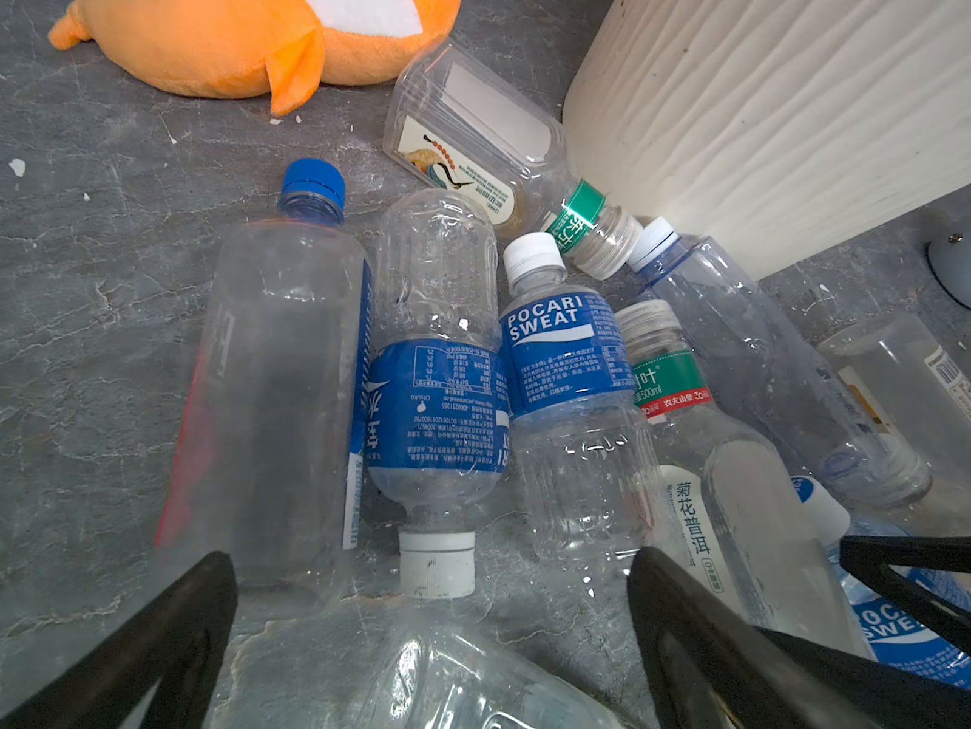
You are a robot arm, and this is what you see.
Lining my fingers up with the Pocari Sweat bottle located at (910,649) takes a sideways move of 222 mm to the right.
Projected onto the approach axis, the distance from the fingertips to the Pocari Sweat bottle located at (910,649) comes to 46 mm.
